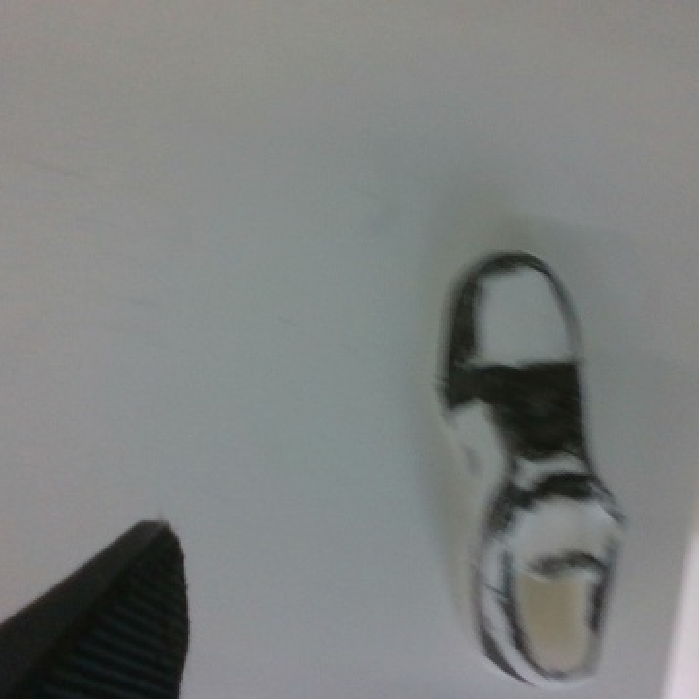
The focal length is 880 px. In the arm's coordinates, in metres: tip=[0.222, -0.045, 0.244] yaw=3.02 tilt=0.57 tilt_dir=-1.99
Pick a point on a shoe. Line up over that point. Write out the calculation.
Shoe: pixel (546, 521)
Spot straight below the gripper: (315, 547)
Error right in the image: about 0.070 m
Error up in the image: about 0.010 m
Image right, in the arm's axes = (cos(yaw), sin(yaw)) = (cos(3.02), sin(3.02)) = (-0.993, 0.121)
Image up, in the arm's axes = (-sin(yaw), cos(yaw)) = (-0.121, -0.993)
Move = error right * image right + error up * image up = 0.070 * (-0.993, 0.121) + 0.010 * (-0.121, -0.993) = (-0.071, -0.001) m
Goal = tip + move = (0.222, -0.045) + (-0.071, -0.001) = (0.151, -0.046) m
Length of the move = sqrt((-0.071)^2 + (-0.001)^2) = 0.071 m
Lined up to begin with (within 0.02 m)? 0.071 >= 0.02, so no
